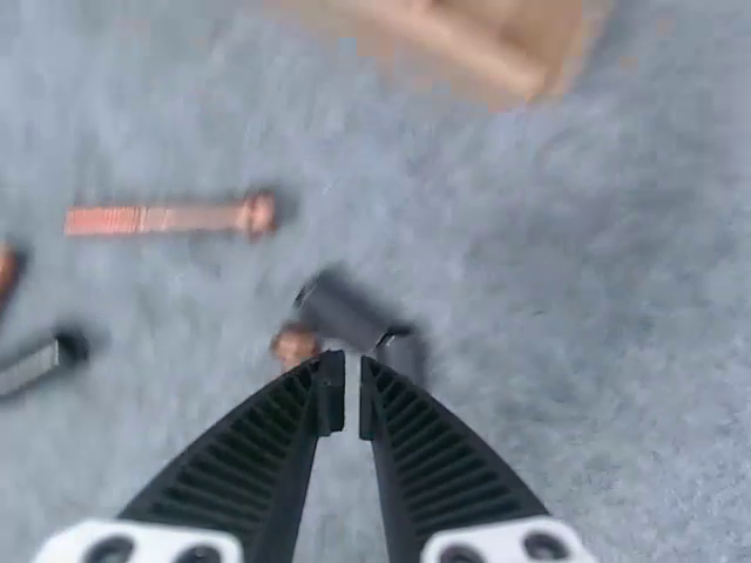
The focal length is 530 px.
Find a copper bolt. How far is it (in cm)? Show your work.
Position in the image: (251, 216)
Edge pixels: (65, 231), (275, 213)
Size in pixels = √((275 − 65)² + (231 − 213)²) = 211 px
Physical size ≈ 7.8 cm
Depth = focal length × physical size / size in pixels = 530 × 7.8 / 211 = 19.6 cm
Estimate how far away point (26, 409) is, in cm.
21.0
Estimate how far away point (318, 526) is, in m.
0.240
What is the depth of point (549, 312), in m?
0.230
